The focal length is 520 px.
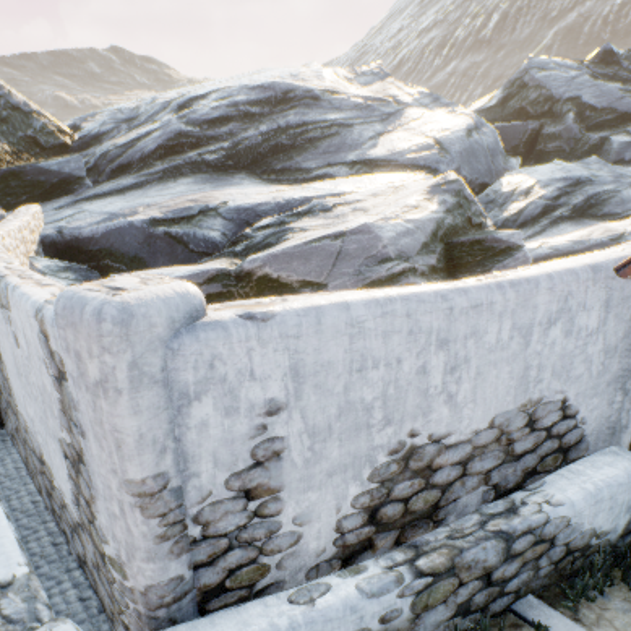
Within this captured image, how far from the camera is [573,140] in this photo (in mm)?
20367

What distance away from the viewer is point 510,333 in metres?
4.41

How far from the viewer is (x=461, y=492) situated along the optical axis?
4619 millimetres

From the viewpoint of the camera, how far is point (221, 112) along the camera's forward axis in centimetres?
1727

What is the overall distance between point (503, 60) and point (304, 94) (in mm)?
78454

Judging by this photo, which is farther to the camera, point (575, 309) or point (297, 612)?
point (575, 309)

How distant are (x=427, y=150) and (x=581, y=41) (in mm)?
78962

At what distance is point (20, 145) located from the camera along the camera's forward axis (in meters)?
16.4

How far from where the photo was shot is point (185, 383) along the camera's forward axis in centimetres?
303

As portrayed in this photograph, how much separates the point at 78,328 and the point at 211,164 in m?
14.3

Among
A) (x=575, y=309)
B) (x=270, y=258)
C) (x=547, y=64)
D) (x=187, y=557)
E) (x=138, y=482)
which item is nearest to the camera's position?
(x=138, y=482)

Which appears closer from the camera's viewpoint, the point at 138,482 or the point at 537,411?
the point at 138,482

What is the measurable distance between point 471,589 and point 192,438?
2813 millimetres

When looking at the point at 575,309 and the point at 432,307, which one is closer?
the point at 432,307

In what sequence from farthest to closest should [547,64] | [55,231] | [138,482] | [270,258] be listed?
[547,64] > [55,231] > [270,258] > [138,482]

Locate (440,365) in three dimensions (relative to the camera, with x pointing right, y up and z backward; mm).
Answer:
(961, -411, -4095)

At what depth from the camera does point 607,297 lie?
4946 mm

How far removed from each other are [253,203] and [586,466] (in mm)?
9099

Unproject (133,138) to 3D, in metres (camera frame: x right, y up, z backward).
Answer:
(-5.82, 5.53, -16.86)

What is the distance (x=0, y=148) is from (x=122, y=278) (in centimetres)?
1574

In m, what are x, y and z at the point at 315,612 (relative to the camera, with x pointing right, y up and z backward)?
(0.00, -2.11, -3.48)

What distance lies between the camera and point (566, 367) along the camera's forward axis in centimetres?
493

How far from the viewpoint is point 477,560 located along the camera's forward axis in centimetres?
418
